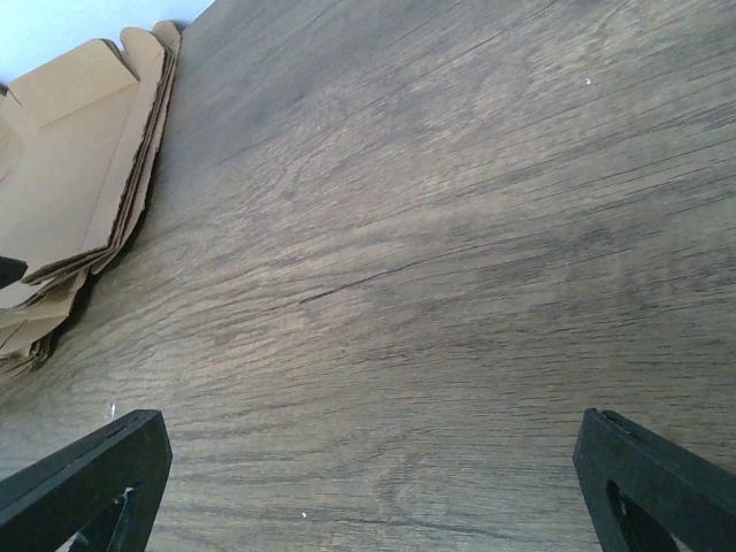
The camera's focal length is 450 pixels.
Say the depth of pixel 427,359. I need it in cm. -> 18.3
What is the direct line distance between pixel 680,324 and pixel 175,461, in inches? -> 10.2
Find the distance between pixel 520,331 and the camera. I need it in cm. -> 16.3
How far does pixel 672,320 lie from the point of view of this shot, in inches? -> 5.3
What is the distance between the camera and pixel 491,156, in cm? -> 19.7
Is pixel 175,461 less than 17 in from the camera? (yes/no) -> yes
